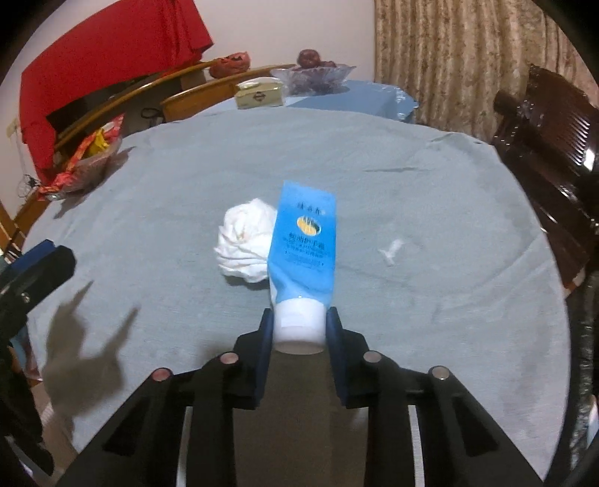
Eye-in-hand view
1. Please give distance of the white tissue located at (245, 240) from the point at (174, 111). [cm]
122.2 centimetres
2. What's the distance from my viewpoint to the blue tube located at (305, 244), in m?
0.142 metres
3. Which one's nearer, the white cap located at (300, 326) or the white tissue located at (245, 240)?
the white cap
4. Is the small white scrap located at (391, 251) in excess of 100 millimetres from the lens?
yes
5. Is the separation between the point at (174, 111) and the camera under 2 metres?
yes
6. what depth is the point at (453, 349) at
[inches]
4.3 inches
